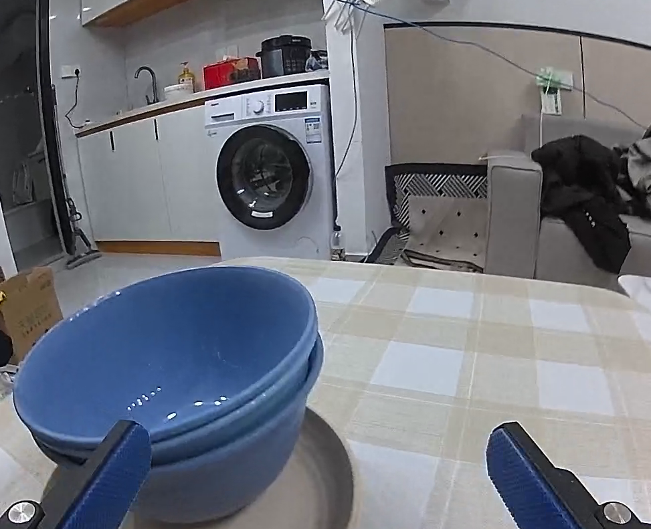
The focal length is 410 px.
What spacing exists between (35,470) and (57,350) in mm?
165

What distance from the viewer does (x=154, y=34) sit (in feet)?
8.858

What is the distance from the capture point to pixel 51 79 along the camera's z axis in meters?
2.340

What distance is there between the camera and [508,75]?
6.509ft

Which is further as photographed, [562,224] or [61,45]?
[61,45]

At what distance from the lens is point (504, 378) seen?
0.364 metres

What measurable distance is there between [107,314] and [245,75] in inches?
93.89

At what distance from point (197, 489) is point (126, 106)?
3.609 metres

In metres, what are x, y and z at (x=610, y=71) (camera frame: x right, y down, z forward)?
(1.596, -1.146, 1.715)

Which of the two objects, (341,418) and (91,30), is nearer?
(341,418)

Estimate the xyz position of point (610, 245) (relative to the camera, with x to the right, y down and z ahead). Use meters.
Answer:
(1.071, -0.102, 1.274)

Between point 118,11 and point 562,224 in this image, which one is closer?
point 562,224

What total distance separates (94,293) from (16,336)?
0.882 m

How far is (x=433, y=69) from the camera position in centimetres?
214.3

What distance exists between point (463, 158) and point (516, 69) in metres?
0.638

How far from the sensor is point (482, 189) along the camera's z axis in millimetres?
2242

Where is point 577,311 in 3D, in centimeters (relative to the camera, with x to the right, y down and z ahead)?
(34.0, 5.5, 47.4)

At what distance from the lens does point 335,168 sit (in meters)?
1.941

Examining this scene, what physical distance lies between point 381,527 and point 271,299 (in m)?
0.165

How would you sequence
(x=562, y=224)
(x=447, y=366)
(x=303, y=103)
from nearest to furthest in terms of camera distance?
(x=447, y=366) < (x=562, y=224) < (x=303, y=103)

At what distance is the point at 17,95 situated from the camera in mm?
2512

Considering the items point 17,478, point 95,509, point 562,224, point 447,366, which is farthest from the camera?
point 562,224

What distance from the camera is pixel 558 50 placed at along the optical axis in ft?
5.957
